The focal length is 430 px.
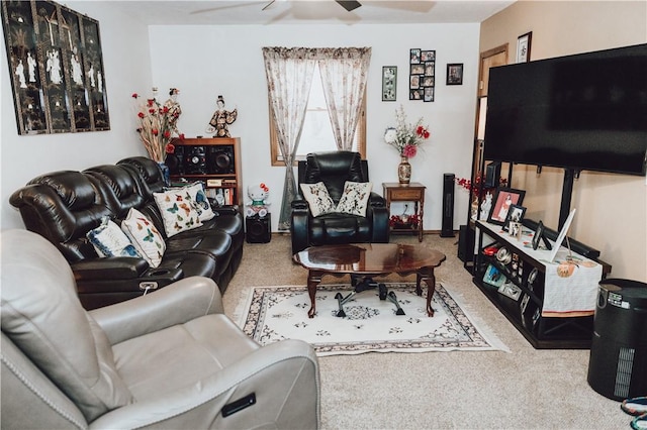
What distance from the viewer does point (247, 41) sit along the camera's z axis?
5125 millimetres

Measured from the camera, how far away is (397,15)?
4.70 m

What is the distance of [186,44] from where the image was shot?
512 centimetres

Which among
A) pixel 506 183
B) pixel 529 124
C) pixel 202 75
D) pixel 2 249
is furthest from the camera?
pixel 202 75

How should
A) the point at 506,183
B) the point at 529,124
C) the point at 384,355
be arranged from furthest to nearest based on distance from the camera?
the point at 506,183
the point at 529,124
the point at 384,355

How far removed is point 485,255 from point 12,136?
11.8ft

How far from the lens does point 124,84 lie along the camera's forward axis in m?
4.39

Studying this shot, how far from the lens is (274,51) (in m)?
5.10

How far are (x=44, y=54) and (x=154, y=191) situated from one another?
140cm

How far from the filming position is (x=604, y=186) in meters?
2.93

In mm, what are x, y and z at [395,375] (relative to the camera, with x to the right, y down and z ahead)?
(410, 914, 2439)

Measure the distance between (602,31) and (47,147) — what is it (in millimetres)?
3957

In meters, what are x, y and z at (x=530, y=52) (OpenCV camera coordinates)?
(1.88, -1.48, 3.92)

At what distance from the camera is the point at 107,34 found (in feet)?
13.2

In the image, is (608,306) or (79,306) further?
(608,306)

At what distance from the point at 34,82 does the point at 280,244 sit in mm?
2929

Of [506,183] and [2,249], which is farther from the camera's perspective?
[506,183]

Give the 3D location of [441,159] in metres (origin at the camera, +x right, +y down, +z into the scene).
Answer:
(1.49, -0.70, 5.46)

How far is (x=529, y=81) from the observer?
3.20m

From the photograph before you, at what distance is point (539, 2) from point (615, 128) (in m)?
1.77

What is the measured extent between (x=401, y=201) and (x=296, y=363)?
397 centimetres

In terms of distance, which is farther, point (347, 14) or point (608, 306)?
point (347, 14)

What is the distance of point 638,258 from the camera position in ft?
8.60
